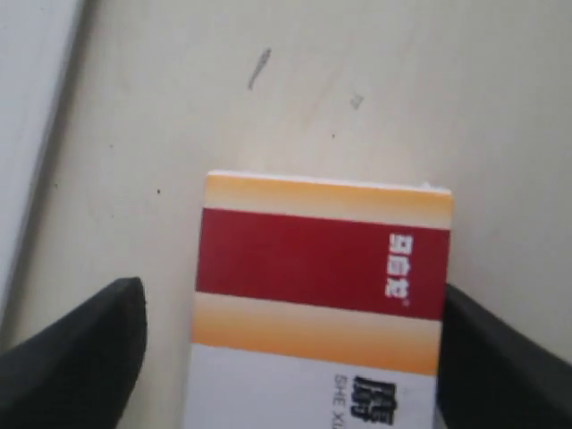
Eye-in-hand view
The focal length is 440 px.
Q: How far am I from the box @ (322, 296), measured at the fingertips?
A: 2.7cm
